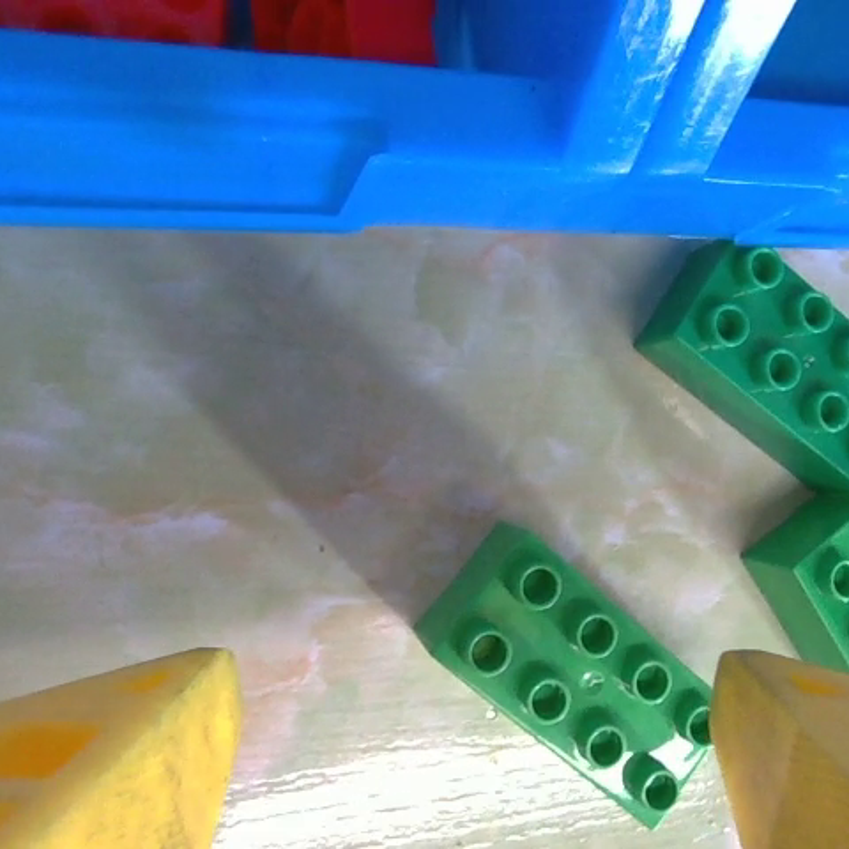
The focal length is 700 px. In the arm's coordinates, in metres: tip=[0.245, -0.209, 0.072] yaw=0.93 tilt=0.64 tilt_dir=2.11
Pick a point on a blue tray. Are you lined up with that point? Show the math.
Blue tray: at (768, 122)
Going straight down, the gripper lands at: (400, 578)
Offset right in the picture ≈ 0.051 m
Offset up in the picture ≈ 0.083 m
Picture right, in the arm's axes = (cos(yaw), sin(yaw)) = (cos(0.93), sin(0.93)) = (0.598, 0.802)
Picture up, in the arm's axes = (-sin(yaw), cos(yaw)) = (-0.802, 0.598)
Move = offset right * picture right + offset up * picture up = 0.051 * (0.598, 0.802) + 0.083 * (-0.802, 0.598) = (-0.036, 0.091) m
New position = tip + move = (0.245, -0.209) + (-0.036, 0.091) = (0.209, -0.118) m
Distance to move = sqrt((-0.036)^2 + 0.091^2) = 0.098 m
Lined up (within 0.02 m)? 0.098 >= 0.02, so no
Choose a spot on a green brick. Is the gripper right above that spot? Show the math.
Green brick: at (520, 627)
Going straight down, the gripper lands at: (400, 578)
Offset right in the picture ≈ 0.022 m
Offset up in the picture ≈ -0.008 m
Picture right, in the arm's axes = (cos(yaw), sin(yaw)) = (cos(0.93), sin(0.93)) = (0.598, 0.802)
Picture up, in the arm's axes = (-sin(yaw), cos(yaw)) = (-0.802, 0.598)
Move = offset right * picture right + offset up * picture up = 0.022 * (0.598, 0.802) + (-0.008) * (-0.802, 0.598) = (0.020, 0.013) m
New position = tip + move = (0.245, -0.209) + (0.020, 0.013) = (0.265, -0.196) m
Distance to move = sqrt(0.020^2 + 0.013^2) = 0.024 m
Lined up (within 0.02 m)? 0.024 >= 0.02, so no
